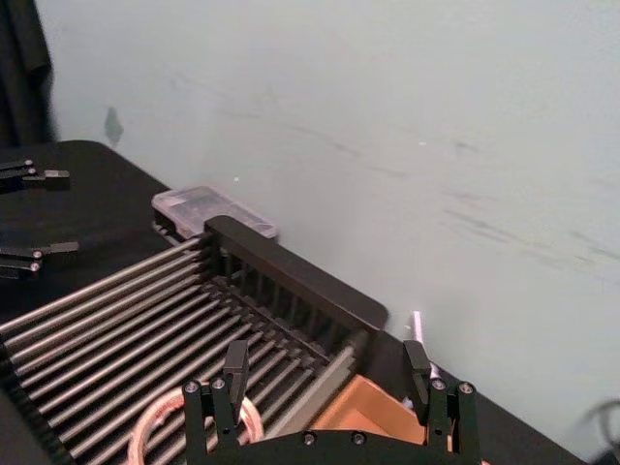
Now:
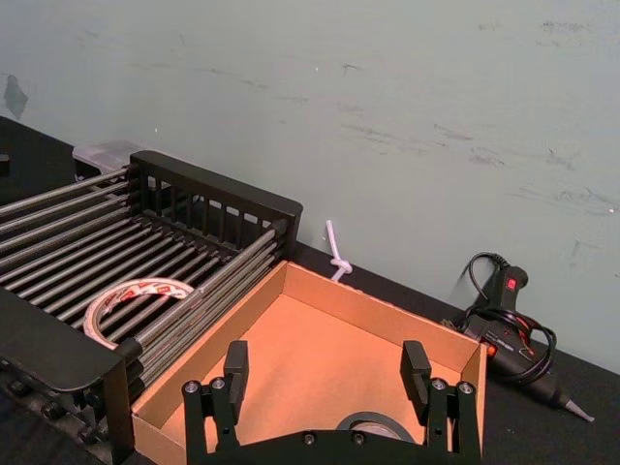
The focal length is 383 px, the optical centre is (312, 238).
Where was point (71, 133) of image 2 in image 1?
[157, 168]
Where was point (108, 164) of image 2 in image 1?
[185, 219]
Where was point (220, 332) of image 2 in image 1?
out of view
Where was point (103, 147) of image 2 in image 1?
[182, 196]
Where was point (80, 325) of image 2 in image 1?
[129, 439]
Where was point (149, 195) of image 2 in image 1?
[221, 262]
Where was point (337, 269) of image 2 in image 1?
hidden
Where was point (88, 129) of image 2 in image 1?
[173, 167]
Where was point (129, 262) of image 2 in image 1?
[190, 348]
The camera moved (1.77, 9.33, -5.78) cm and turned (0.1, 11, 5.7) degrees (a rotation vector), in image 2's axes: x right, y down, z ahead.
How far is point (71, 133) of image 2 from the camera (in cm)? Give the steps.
Same point in image 1: (157, 168)
Lens distortion: small
Without the rotation = (157, 168) rotated by (-0.1, -11, -5.7) degrees = (56, 183)
Shift in y = 183 - 133 = 50 px
Pixels from centre = 183 - 238 = -55 px
Depth = (focal length × move down - pixels from centre × move ahead) / shift = (383 × 9.33 - (-55) × (-5.78)) / 50 = (3573.39 - 317.9) / 50 = 3255.49 / 50 = 65.1 cm
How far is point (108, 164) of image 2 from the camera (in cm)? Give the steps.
Same point in image 1: (185, 219)
Lens distortion: small
Without the rotation = (185, 219) rotated by (-0.1, -11, -5.7) degrees = (95, 236)
Shift in y = 236 - 164 = 72 px
Pixels from centre = 236 - 238 = -2 px
Depth = (focal length × move down - pixels from centre × move ahead) / shift = (383 × 9.33 - (-2) × (-5.78)) / 72 = (3573.39 - 11.56) / 72 = 3561.83 / 72 = 49.5 cm
